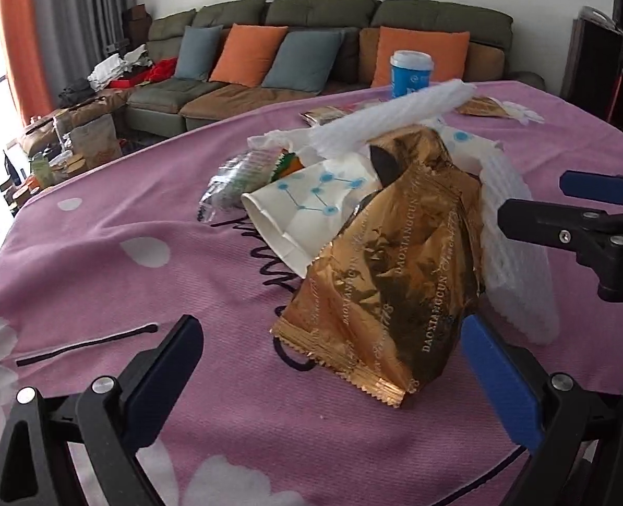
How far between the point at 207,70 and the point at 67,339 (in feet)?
6.792

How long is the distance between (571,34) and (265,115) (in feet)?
5.414

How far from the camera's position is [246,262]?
182 mm

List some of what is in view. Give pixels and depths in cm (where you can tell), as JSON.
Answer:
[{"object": "pink flowered tablecloth", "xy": [223, 306], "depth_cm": 16.0}, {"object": "gold foil wrapper", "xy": [391, 269], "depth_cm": 11.8}, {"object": "clear plastic bottle", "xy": [234, 180]}, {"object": "white foam fruit net", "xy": [515, 265]}, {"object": "blue lidded cup", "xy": [410, 74], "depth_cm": 35.0}]

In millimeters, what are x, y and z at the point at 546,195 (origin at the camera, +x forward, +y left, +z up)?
(217, -201, 46)

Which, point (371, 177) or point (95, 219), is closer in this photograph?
point (371, 177)

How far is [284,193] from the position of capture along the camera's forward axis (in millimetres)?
174

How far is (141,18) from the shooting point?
224.2cm

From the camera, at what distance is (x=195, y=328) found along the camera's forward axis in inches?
3.97

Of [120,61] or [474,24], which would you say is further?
[120,61]

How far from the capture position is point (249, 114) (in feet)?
1.102

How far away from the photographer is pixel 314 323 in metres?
0.134

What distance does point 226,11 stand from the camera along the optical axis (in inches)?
65.35

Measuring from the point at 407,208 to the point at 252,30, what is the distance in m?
1.860

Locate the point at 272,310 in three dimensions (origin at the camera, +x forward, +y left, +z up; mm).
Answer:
(157, 20, -29)

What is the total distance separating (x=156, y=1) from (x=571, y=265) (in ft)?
11.927

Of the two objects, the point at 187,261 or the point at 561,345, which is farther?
the point at 187,261

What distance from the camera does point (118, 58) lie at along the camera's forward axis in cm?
203.3
